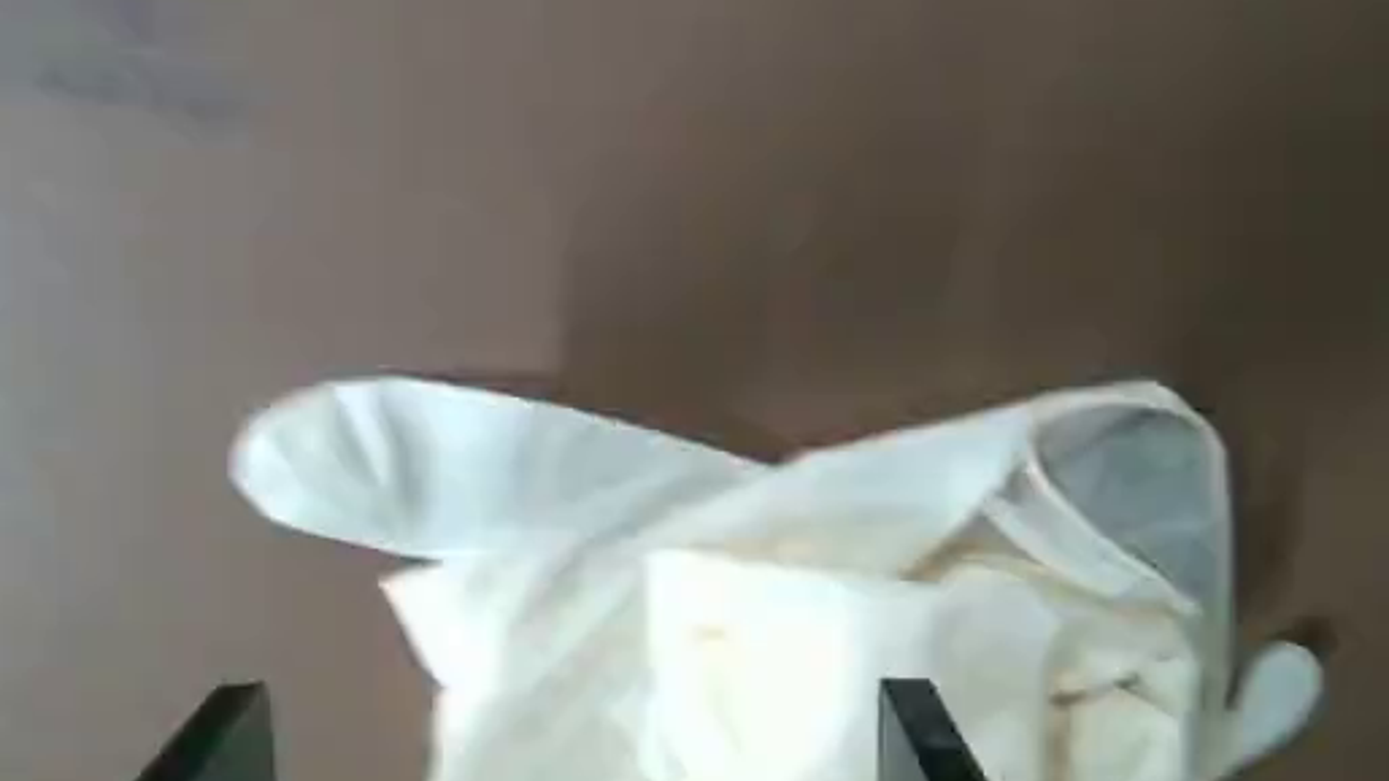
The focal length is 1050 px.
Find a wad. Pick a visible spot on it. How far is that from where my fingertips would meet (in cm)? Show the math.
Where the fingertips would meet: at (583, 692), depth ≈ 15.6 cm
Wad: at (801, 620), depth ≈ 17.0 cm
Forward = object depth − fingertip depth = 17.0 − 15.6 = 1.4 cm
Right of the fingertips ≈ 3.5 cm
Down from the fingertips ≈ -0.7 cm
Straight-line distance = √(forward² + right² + down²) = √(1.4² + 3.5² + (-0.7)²) = 3.8 cm
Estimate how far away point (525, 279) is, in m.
0.170
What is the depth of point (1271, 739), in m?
0.196
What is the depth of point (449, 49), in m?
0.158
